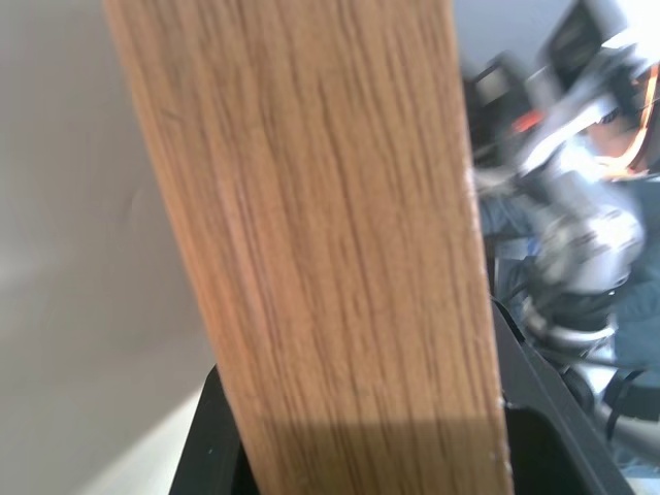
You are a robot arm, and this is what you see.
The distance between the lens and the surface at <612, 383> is 34.2 cm.
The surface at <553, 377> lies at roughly 6.8 cm from the camera.
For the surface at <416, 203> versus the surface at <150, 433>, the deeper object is the surface at <150, 433>.
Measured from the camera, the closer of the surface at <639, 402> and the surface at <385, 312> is the surface at <385, 312>.
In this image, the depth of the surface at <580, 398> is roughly 33.4 cm.
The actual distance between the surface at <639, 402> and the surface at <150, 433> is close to 38.0 cm.
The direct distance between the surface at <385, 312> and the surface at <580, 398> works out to 36.2 cm.
